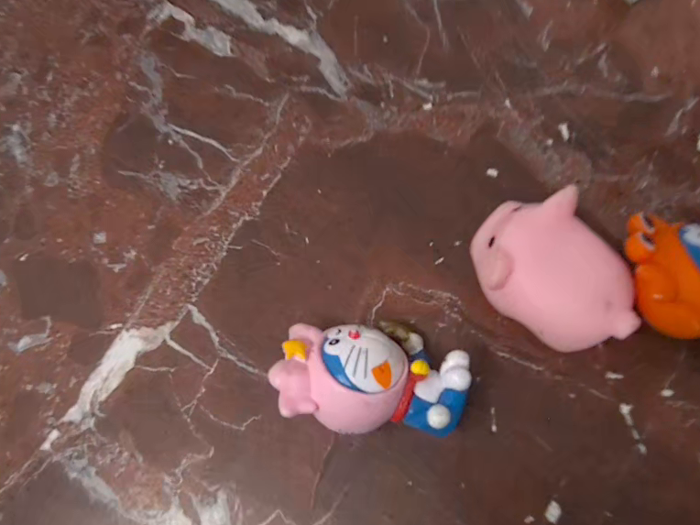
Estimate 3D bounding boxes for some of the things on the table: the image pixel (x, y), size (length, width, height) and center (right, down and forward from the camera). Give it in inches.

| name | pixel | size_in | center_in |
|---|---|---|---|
| pink Doraemon figurine | [353, 378] | [2.1, 1.1, 1.1] | [0.3, 1.3, 6.7] |

